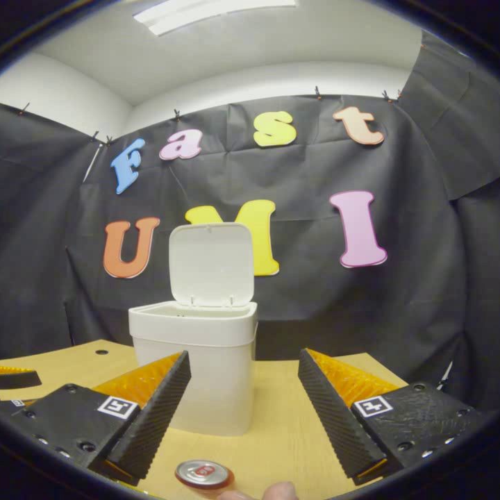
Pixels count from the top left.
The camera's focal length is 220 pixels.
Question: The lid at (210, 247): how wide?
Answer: About 19.2 centimetres

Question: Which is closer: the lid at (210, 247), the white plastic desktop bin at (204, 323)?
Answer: The white plastic desktop bin

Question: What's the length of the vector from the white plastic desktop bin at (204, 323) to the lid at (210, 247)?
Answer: About 23.0 centimetres

